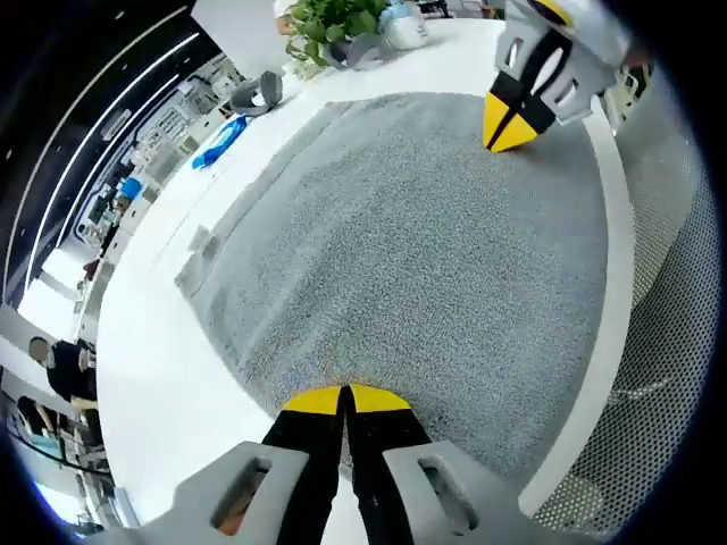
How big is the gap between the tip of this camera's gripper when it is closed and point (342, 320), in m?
0.030

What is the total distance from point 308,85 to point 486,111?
1.832ft

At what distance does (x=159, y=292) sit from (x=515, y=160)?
1.512ft

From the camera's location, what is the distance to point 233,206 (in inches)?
10.83

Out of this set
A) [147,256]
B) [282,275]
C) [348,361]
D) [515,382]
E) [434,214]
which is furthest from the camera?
[147,256]

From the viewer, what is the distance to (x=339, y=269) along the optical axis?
159mm

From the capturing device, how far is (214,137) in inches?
26.24

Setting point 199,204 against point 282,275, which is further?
point 199,204

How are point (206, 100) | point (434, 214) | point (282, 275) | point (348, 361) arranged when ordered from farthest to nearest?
point (206, 100) > point (282, 275) > point (434, 214) > point (348, 361)

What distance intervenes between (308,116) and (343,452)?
1.430 feet

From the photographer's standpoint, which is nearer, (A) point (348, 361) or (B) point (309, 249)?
(A) point (348, 361)

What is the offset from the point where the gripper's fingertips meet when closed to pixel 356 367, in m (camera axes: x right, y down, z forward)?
(0.004, -0.001, 0.000)

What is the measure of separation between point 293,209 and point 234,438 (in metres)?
0.200

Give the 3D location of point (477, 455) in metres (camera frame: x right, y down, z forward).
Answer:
(0.059, 0.086, 0.079)

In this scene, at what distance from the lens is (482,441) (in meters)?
0.083

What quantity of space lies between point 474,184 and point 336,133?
7.34 inches

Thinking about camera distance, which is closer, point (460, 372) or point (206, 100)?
point (460, 372)

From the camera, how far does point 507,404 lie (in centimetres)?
8.6

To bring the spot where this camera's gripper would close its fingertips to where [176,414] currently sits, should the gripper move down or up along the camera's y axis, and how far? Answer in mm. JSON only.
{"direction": "down", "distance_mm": 88}

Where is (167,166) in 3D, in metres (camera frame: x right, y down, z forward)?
(-1.972, -1.166, 1.772)

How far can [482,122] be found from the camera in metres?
0.176

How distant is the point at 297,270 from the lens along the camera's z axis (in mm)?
173

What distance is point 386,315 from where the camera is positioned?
0.132 metres

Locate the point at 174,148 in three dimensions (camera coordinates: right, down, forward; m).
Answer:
(-1.905, -1.362, 1.743)

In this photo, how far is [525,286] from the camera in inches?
4.21

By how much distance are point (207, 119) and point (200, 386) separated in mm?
2822

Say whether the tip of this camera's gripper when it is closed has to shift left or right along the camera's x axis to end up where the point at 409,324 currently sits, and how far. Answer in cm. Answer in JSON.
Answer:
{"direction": "right", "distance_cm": 3.2}
